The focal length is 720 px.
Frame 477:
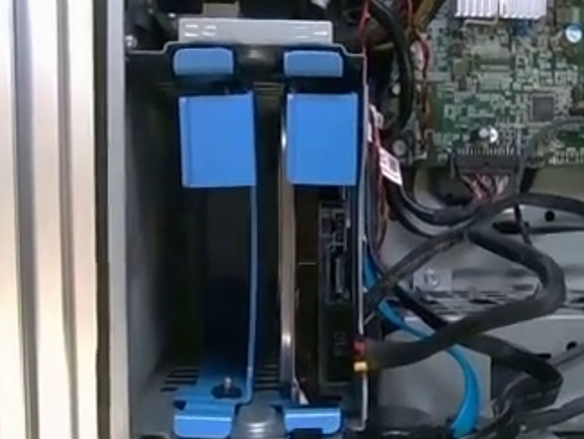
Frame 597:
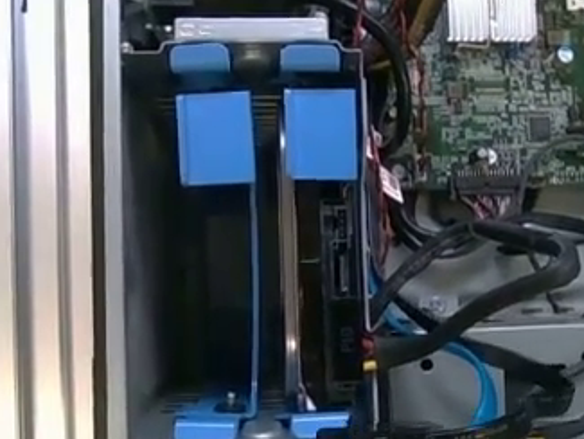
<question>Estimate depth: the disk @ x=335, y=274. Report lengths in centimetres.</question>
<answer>20 cm from the camera.</answer>
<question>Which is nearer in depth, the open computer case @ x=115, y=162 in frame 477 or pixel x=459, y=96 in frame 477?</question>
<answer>The open computer case @ x=115, y=162 in frame 477 is closer.</answer>
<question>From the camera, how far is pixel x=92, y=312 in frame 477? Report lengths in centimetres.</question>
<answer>It's 35 cm away.</answer>
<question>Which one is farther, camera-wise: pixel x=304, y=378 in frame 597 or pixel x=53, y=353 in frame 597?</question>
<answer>That's pixel x=53, y=353 in frame 597.</answer>
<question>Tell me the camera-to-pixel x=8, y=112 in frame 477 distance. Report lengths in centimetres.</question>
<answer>It's about 35 cm away.</answer>
